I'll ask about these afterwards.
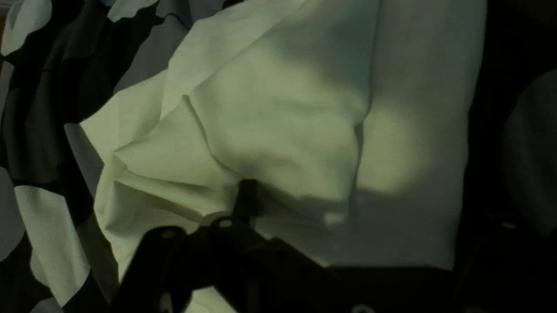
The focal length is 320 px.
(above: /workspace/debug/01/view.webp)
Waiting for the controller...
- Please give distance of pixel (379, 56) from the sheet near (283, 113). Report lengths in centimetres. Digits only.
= 4.8
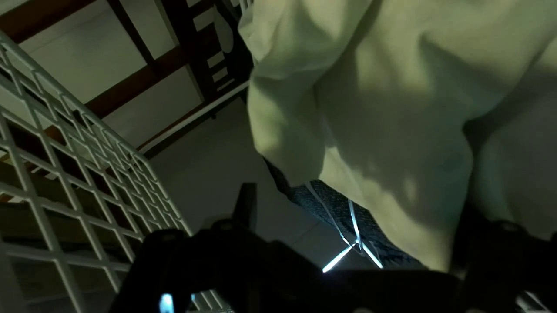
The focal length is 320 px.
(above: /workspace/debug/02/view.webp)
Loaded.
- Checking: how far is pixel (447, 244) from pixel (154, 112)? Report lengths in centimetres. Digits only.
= 144.3
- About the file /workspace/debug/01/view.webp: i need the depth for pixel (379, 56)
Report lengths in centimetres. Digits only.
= 13.6
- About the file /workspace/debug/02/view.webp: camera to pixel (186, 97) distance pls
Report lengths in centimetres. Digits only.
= 143.5
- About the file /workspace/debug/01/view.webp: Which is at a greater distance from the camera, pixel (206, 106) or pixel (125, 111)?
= pixel (125, 111)
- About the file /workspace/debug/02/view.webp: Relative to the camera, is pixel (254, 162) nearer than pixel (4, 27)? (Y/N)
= N
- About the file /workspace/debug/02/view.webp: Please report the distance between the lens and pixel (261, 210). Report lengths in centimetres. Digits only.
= 157.0
